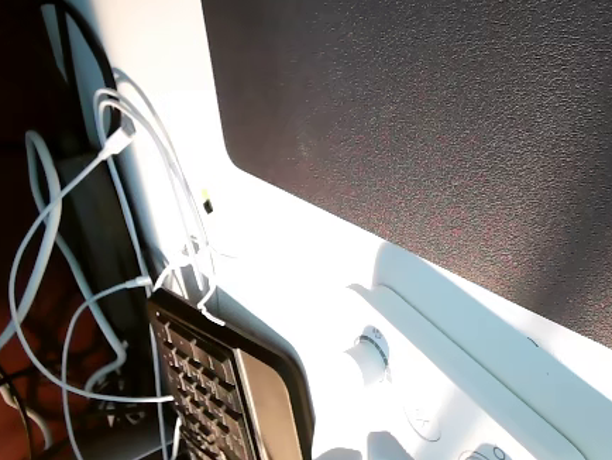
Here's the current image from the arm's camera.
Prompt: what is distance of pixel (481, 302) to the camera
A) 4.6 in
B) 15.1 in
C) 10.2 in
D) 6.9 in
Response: A)

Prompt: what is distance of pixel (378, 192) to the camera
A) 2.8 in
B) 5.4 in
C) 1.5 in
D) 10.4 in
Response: B)

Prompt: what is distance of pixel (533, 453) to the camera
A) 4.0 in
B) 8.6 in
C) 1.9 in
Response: A)

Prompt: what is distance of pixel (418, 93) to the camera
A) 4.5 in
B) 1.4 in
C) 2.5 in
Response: A)

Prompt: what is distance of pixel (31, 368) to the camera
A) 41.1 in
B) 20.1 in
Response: B)

